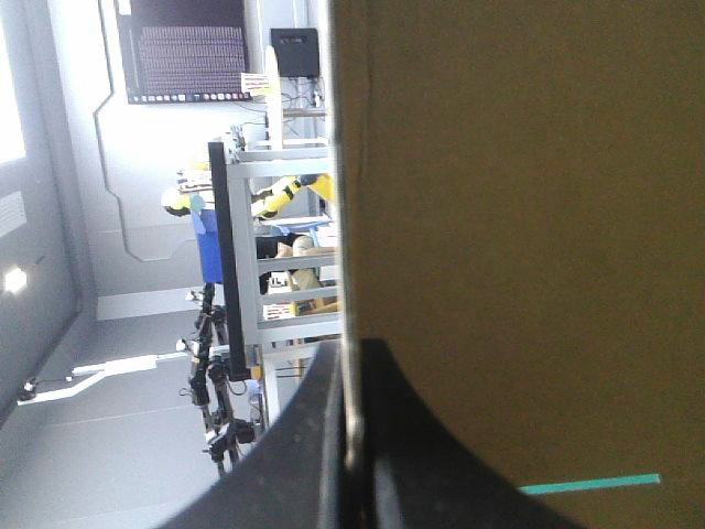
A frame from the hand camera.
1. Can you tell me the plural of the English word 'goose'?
Geese
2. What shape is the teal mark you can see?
It is a long, thin, straight strip.
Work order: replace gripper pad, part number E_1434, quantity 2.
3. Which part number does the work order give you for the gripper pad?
E_1434
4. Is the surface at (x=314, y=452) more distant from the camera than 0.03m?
Yep.
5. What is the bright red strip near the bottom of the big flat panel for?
The strip is teal, not red; its purpose isn't clear.
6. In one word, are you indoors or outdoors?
Indoors
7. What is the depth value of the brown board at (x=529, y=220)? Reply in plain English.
The depth is 0.15m.
